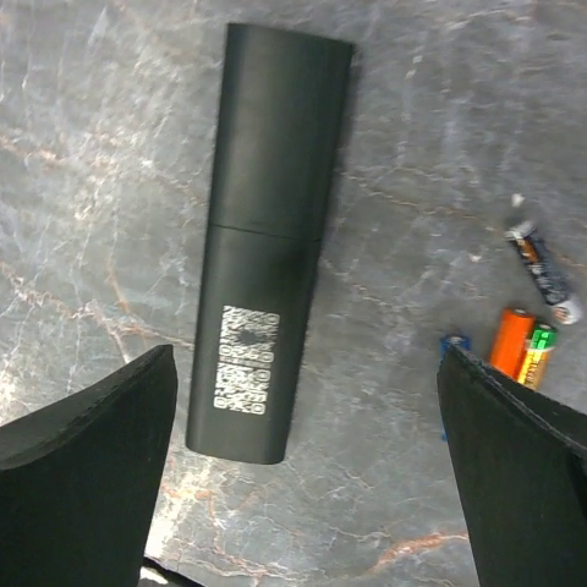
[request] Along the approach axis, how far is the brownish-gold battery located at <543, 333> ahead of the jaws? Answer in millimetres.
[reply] 26 mm
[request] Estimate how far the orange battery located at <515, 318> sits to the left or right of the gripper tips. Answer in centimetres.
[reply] 7.3 cm right
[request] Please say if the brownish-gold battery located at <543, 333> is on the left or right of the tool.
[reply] right
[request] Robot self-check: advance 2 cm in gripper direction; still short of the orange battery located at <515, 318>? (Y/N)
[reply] Y
